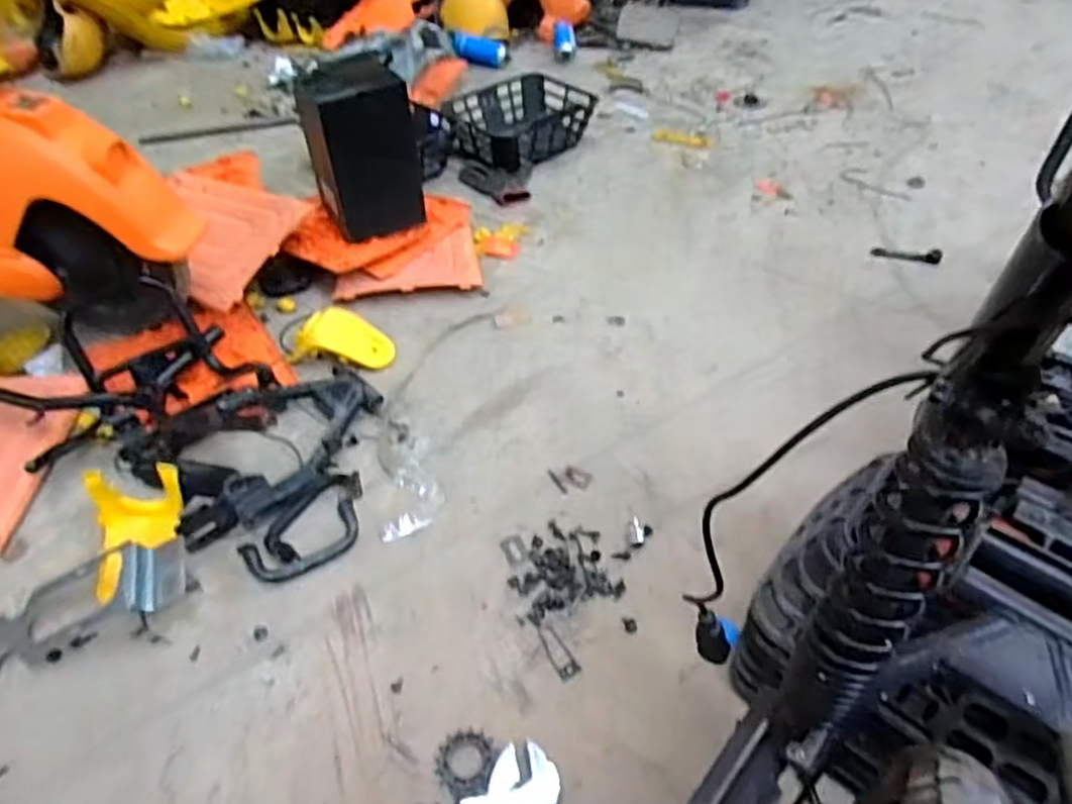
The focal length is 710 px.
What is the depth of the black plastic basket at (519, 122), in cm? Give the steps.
Opposite edges: (453, 149), (598, 99)
True size: about 36.7 cm
Apparent size = sqrt((598 - 453)^2 + (149 - 99)^2) = 153 px
Depth = focal length * true size / apparent size = 710 * 36.7 / 153 = 170.3 cm
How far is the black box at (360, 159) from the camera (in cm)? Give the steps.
Opposite edges: (342, 58), (388, 235)
True size: about 33.2 cm
Apparent size = sqrt((388 - 342)^2 + (235 - 58)^2) = 183 px
Depth = focal length * true size / apparent size = 710 * 33.2 / 183 = 128.8 cm
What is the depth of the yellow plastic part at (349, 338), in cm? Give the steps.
Opposite edges: (293, 334), (396, 347)
True size: about 17.1 cm
Apparent size = sqrt((396 - 293)^2 + (347 - 334)^2) = 104 px
Depth = focal length * true size / apparent size = 710 * 17.1 / 104 = 116.7 cm
